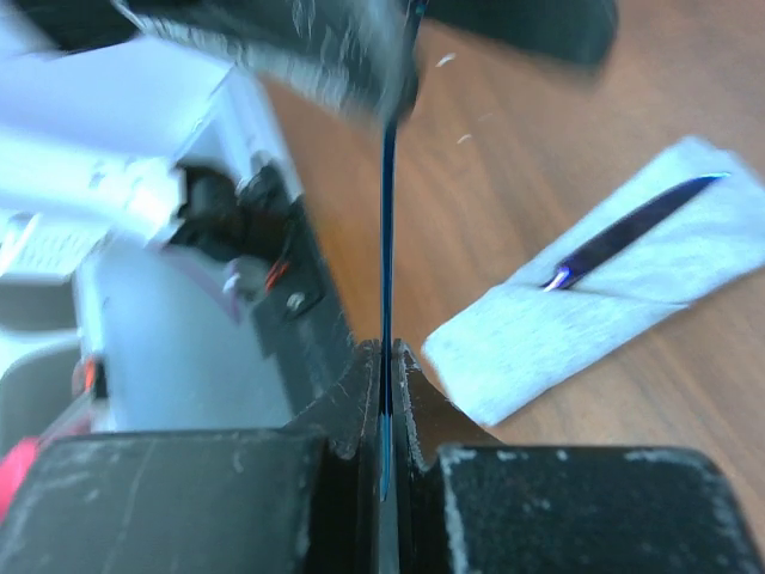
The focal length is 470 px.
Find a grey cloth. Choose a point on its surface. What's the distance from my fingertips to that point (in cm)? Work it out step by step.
Where the fingertips would meet: at (387, 351), depth ≈ 14.9 cm
Grey cloth: at (521, 340), depth ≈ 34.7 cm
Forward = object depth - fingertip depth = 34.7 - 14.9 = 19.8 cm
Right of the fingertips ≈ 9.7 cm
Down from the fingertips ≈ 1.6 cm
Straight-line distance = sqrt(forward^2 + right^2 + down^2) = sqrt(19.8^2 + 9.7^2 + 1.6^2) = 22.1 cm
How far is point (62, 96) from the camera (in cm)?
61.6
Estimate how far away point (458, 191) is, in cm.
42.5
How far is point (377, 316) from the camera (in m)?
0.463
